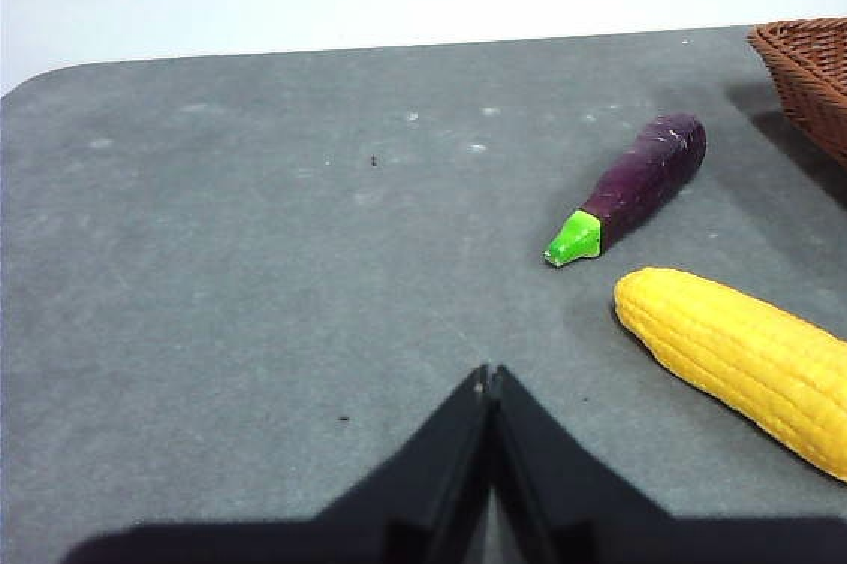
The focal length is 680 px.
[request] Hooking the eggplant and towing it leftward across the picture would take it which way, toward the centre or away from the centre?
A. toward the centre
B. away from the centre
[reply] A
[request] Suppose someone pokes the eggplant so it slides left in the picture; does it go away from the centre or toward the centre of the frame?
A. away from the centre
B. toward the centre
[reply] B
